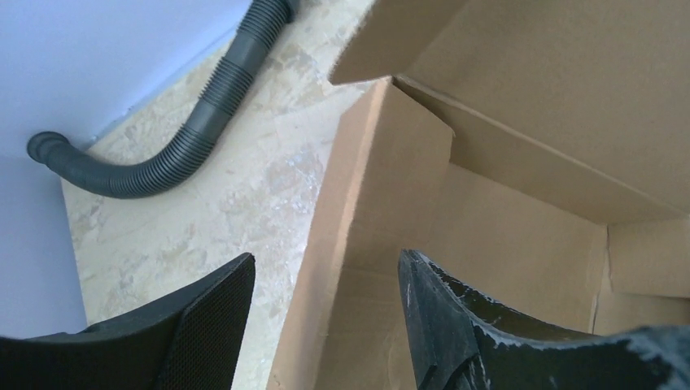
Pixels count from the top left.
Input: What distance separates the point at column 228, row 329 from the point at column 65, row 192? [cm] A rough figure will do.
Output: Looks like 61 cm.
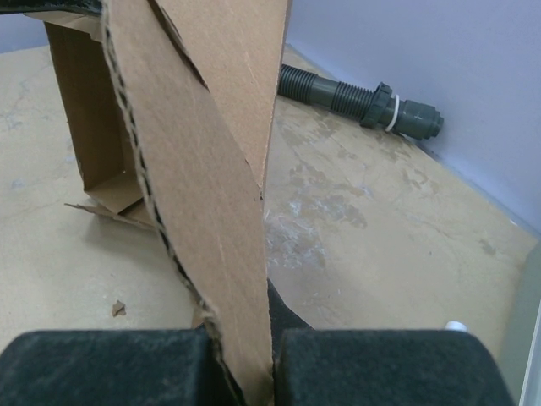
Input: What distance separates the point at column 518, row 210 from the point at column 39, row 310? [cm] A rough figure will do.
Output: Looks like 59 cm.
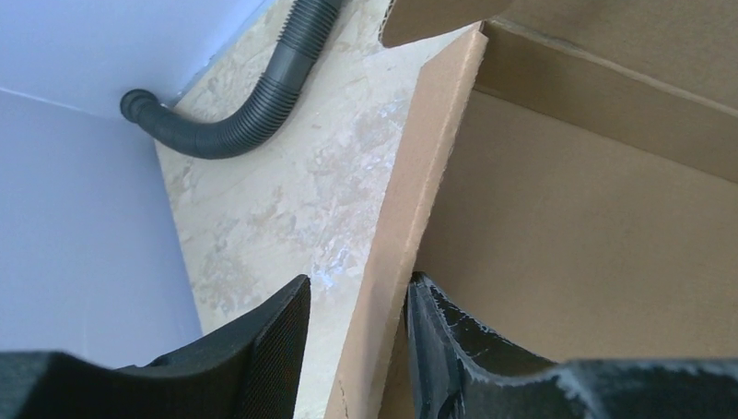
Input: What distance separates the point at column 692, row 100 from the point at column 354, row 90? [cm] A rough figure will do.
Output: Looks like 32 cm.
